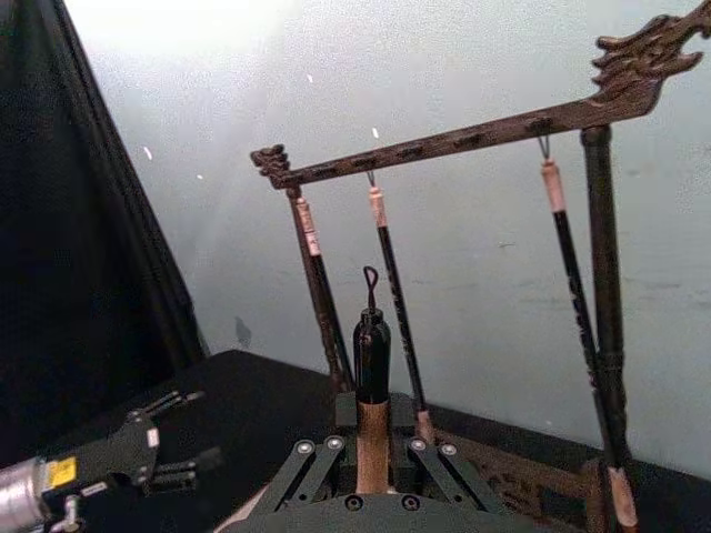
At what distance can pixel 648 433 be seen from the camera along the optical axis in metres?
0.408

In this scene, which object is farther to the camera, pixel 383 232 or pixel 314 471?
pixel 383 232

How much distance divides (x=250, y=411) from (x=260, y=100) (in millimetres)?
472

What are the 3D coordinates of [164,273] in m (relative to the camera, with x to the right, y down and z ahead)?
(-0.433, 0.016, 1.005)

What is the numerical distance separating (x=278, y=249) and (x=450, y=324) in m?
0.321

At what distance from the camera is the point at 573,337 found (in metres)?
0.426

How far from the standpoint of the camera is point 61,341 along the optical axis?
3.029ft

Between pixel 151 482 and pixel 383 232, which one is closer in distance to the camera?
pixel 383 232

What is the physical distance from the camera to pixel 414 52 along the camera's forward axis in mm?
432

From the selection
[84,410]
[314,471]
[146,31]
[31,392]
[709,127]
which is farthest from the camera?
[84,410]

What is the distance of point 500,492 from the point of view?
33.8 centimetres

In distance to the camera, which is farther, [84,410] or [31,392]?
[84,410]

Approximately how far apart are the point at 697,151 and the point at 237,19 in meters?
0.548

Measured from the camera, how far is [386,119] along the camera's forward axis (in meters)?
0.483

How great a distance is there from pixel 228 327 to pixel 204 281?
0.364ft

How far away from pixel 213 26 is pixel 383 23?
30.7 centimetres

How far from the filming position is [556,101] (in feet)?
1.190

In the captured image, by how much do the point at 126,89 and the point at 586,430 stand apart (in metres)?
0.966

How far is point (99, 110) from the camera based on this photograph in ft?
3.085

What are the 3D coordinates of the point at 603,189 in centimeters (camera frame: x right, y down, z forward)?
(12.5, -3.9, 21.6)

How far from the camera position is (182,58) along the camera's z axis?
70.1 centimetres

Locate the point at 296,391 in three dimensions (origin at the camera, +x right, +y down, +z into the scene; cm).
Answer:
(-9.3, 20.4, 71.7)

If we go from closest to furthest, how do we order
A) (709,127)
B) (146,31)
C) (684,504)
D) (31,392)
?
(709,127)
(684,504)
(146,31)
(31,392)
